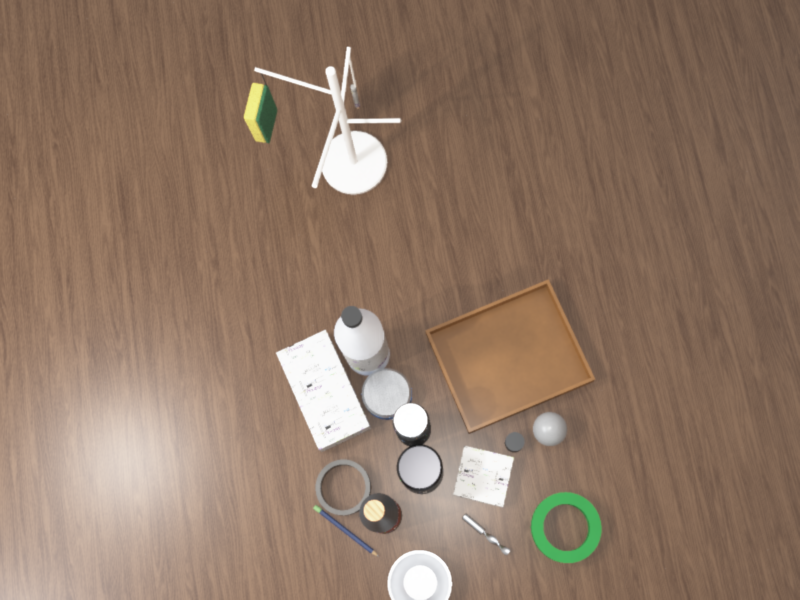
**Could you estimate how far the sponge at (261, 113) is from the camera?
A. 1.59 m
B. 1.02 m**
A.

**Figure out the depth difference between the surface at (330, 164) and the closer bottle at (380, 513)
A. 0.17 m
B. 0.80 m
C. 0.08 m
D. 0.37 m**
D.

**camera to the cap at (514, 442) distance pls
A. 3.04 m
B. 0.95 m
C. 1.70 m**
C.

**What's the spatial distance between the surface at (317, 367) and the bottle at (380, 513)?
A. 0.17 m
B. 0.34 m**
B.

